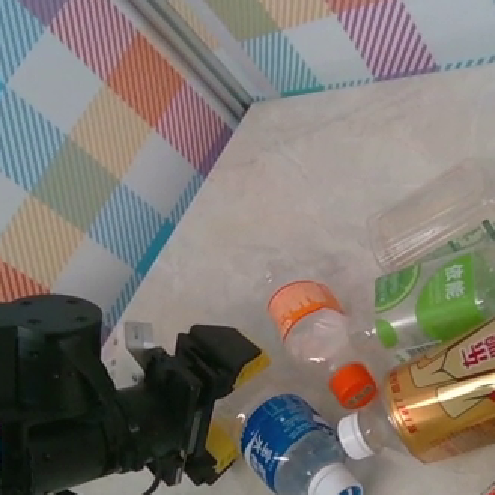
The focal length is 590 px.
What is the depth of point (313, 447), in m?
0.396
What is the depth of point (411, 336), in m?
0.398
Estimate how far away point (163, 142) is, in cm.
82.1
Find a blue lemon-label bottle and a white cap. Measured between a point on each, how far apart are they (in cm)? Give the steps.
Blue lemon-label bottle: pixel (289, 446), depth ≈ 39.5 cm
White cap: pixel (333, 488), depth ≈ 38.3 cm
Offset in the image plane ≈ 3.8 cm
Depth offset = 39.5 − 38.3 = 1.2 cm
Straight-line distance = √(offset in the image plane² + depth offset²) = √(3.8² + 1.2²) = 4.0 cm
